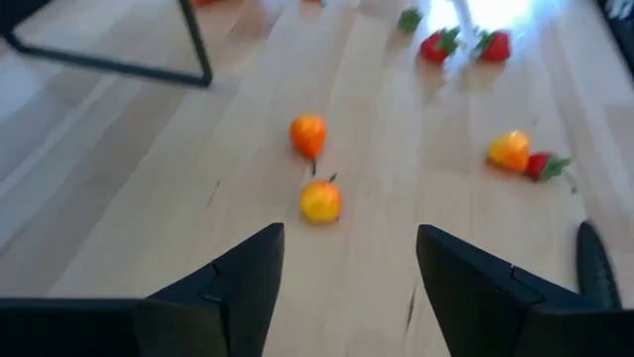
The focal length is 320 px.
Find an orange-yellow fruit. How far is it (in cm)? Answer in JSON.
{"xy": [320, 202], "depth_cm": 23.2}
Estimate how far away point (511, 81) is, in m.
0.35
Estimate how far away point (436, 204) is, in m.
0.26
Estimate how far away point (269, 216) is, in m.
0.25
